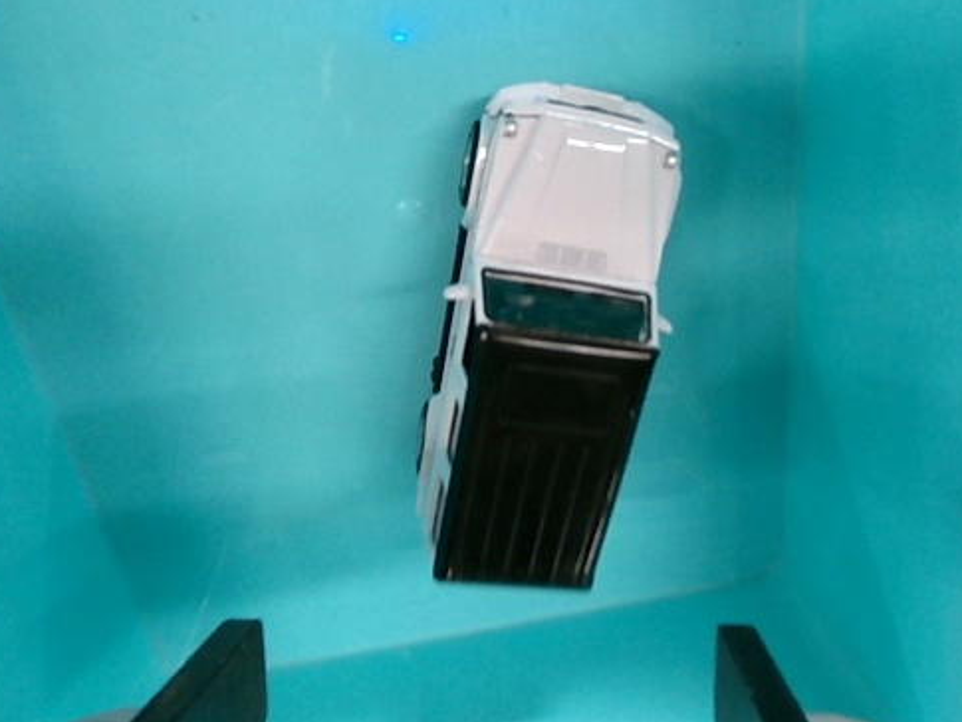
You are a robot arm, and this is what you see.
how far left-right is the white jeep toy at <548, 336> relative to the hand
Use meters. 0.011 m to the right
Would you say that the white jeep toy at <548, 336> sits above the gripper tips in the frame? yep
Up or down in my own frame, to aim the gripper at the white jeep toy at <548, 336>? up
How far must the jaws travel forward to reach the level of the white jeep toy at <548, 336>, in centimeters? 0.9 cm
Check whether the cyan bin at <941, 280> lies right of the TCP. yep
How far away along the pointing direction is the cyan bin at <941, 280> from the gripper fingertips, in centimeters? 0.9 cm
